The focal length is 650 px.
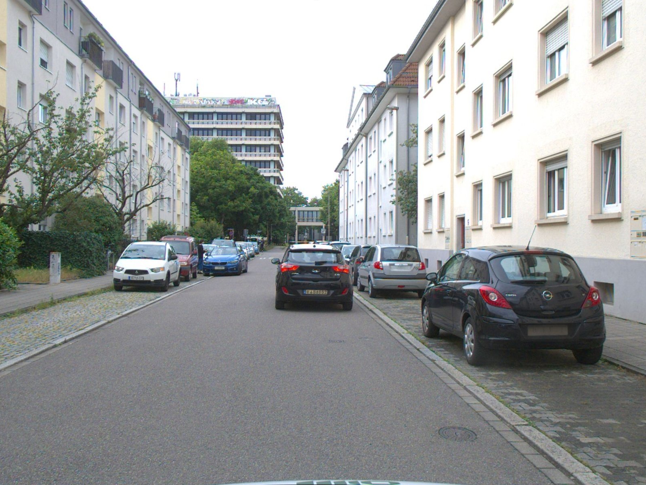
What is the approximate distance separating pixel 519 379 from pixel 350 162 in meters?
59.2

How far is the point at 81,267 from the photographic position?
24.9m

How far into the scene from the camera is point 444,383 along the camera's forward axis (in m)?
7.28

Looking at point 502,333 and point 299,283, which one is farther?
point 299,283

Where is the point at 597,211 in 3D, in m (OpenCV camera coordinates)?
(5.63, -0.61, 13.44)

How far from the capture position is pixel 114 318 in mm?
13739

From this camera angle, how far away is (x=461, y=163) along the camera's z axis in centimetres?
2564

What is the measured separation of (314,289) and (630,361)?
7094 mm

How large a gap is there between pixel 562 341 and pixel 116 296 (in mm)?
14621

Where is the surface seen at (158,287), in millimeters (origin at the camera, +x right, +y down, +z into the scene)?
(-5128, 1344, 20312)

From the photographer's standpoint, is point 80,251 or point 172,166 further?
point 172,166

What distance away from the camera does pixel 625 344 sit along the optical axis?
31.1ft

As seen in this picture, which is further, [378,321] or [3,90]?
[3,90]

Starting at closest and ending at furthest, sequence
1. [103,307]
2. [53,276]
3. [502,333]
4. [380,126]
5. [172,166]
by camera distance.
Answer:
1. [502,333]
2. [103,307]
3. [53,276]
4. [380,126]
5. [172,166]

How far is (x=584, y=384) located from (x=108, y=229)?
31228 millimetres

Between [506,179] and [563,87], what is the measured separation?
5326mm

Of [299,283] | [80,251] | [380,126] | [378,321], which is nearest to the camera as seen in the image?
[378,321]

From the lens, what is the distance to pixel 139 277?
790 inches

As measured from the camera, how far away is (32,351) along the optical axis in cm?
957

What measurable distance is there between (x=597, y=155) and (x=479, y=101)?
994 centimetres

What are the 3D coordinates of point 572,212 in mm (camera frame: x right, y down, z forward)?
(5621, -649, 14776)

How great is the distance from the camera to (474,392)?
6854 millimetres

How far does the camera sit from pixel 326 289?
14.2 m
